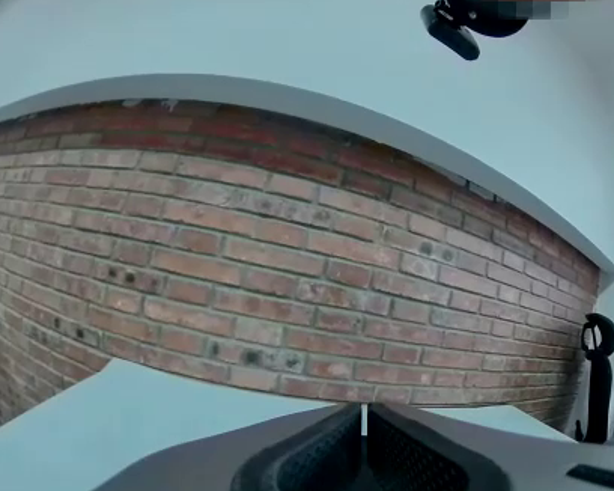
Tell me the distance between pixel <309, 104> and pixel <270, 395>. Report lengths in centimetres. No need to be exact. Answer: 65 cm
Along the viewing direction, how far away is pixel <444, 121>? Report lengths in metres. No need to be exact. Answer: 0.45 m
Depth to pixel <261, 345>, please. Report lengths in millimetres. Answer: 489 mm
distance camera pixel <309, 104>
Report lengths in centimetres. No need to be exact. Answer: 48 cm
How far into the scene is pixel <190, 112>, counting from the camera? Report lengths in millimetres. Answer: 577 mm
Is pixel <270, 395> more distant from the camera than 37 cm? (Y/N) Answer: Y
